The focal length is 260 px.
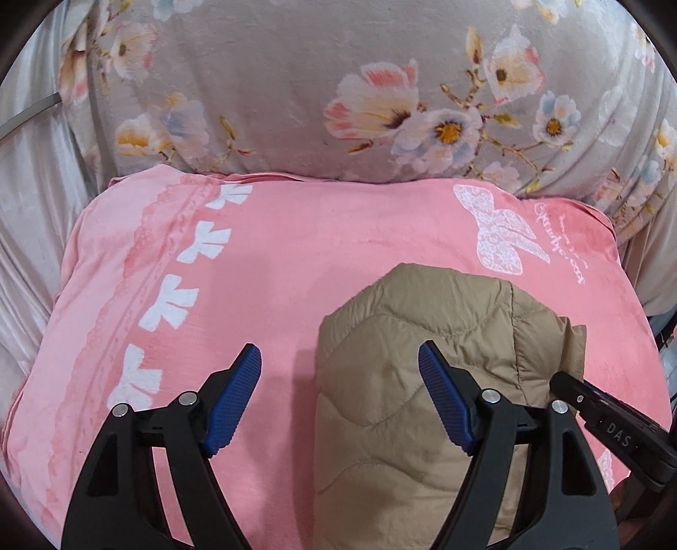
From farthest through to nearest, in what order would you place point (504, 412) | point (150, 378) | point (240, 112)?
1. point (240, 112)
2. point (150, 378)
3. point (504, 412)

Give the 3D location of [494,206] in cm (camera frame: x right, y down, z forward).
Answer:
(37.7, -16.5, 53.3)

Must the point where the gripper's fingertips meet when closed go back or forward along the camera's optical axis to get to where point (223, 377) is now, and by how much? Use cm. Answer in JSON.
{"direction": "back", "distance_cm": 4.8}

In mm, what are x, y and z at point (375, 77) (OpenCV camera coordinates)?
(64, -342, 355)

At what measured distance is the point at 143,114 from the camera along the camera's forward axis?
0.394 m

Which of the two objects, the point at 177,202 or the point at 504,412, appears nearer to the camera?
the point at 504,412

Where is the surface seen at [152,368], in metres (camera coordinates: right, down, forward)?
(-0.267, 0.134, 0.285)

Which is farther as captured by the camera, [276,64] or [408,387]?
[276,64]

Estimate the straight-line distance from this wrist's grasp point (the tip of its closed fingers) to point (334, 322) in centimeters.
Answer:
10.5

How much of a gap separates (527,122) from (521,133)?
3.5cm

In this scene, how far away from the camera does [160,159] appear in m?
0.517

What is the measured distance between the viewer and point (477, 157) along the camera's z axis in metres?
0.532

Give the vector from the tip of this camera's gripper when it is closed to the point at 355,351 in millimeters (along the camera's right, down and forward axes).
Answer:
(13, 26, 68)

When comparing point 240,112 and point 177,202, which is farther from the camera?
point 177,202

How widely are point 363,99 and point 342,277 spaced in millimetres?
325

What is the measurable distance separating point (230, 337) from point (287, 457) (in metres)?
0.181

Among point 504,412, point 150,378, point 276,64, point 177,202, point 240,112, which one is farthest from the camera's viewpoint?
point 177,202

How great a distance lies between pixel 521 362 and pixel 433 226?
355mm

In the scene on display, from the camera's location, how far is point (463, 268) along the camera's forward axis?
411 mm

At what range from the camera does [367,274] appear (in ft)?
1.349

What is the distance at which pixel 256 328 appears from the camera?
1.139 ft

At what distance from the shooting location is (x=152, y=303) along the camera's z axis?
360 mm

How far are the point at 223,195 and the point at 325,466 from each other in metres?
0.563

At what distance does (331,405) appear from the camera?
189 mm

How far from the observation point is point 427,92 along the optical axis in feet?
1.238

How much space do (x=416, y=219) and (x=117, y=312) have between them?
0.594 m

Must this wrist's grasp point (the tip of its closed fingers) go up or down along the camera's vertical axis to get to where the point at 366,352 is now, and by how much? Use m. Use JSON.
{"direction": "down", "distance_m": 0.024}
